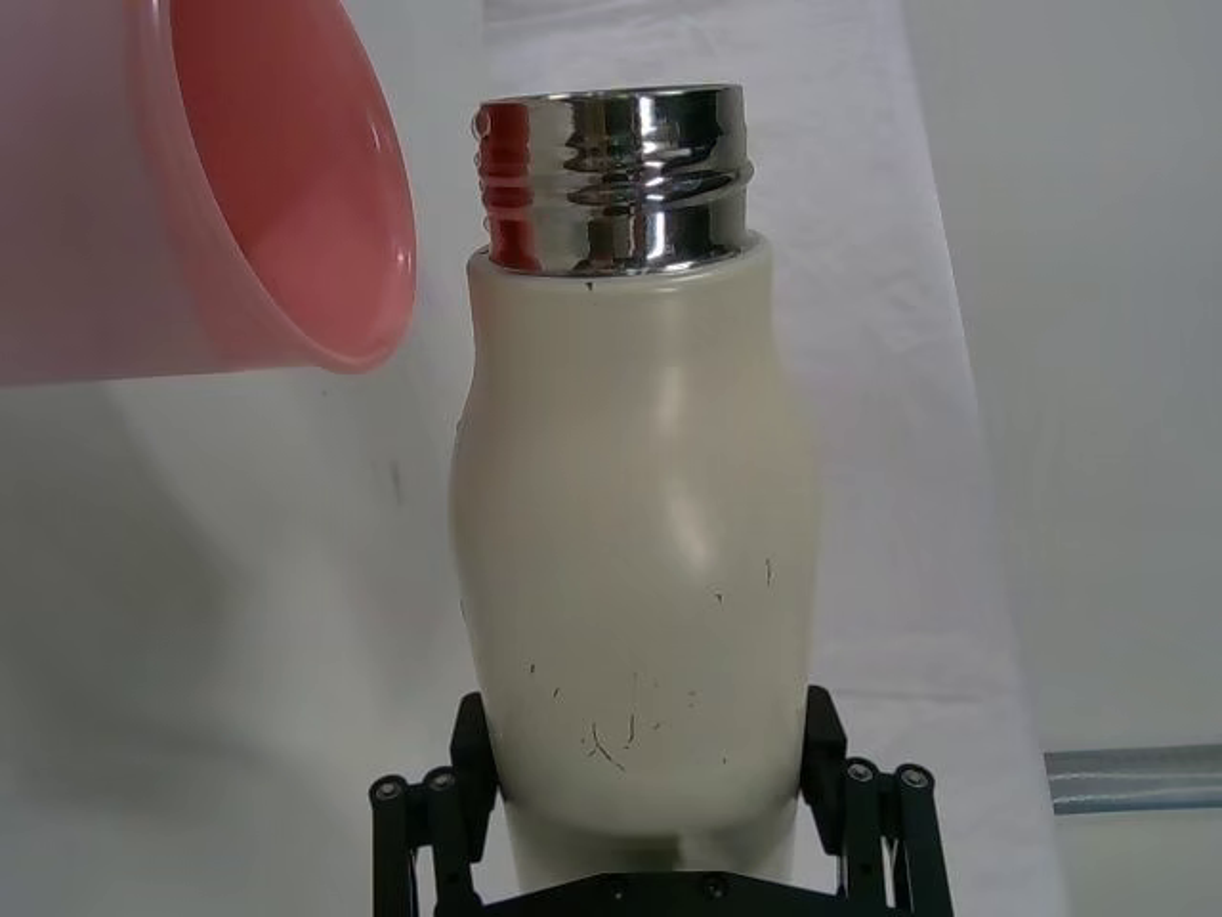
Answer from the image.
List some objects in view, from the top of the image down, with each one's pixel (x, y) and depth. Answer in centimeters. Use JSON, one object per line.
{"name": "pink plastic cup", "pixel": [188, 186], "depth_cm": 8.7}
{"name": "white cloth", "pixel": [230, 604], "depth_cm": 20.6}
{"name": "white cloth", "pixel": [915, 646], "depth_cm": 47.7}
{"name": "grey metal tube", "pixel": [1186, 776], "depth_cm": 63.4}

